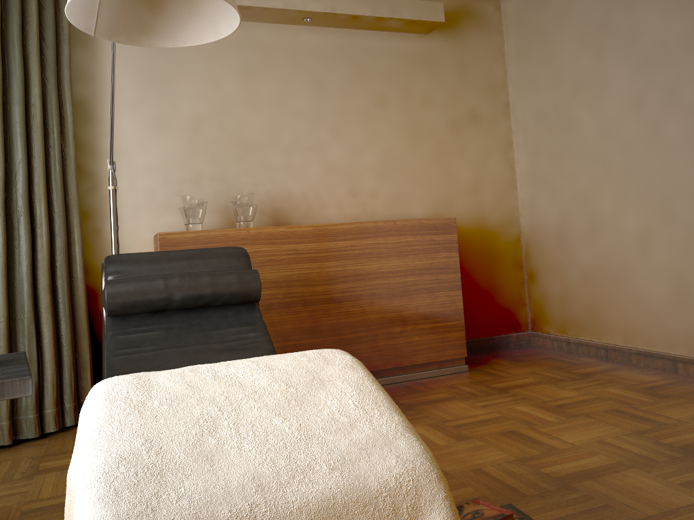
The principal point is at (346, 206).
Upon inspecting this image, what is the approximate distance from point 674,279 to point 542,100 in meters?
1.44

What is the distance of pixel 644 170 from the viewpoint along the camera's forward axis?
3.21 m

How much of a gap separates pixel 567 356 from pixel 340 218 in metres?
1.64

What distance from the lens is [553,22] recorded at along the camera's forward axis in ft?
12.5

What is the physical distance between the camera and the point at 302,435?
3.63ft

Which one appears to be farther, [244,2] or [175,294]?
[244,2]

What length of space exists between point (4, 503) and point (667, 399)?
263cm

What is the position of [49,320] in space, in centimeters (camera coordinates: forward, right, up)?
(276, -137, -53)

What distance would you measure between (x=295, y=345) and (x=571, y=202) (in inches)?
76.0

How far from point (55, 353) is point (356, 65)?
2.39 m

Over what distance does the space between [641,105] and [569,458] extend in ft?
6.60

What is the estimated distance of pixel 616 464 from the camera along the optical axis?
194 centimetres

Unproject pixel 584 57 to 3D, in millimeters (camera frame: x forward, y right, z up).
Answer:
(3585, 1423, 893)

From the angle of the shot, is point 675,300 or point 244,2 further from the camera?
point 244,2

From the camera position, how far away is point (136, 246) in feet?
10.8

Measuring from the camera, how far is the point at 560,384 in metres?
3.02

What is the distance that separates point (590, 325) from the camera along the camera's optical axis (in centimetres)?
362

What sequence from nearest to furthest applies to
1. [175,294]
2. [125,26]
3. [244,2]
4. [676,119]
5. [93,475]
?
[93,475] < [125,26] < [175,294] < [676,119] < [244,2]

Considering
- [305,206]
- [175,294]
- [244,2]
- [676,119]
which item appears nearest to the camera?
[175,294]

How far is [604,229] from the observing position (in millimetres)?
3494

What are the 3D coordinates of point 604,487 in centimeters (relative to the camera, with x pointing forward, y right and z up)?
(178, 76, -83)

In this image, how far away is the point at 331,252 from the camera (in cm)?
322

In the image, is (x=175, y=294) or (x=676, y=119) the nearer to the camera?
(x=175, y=294)
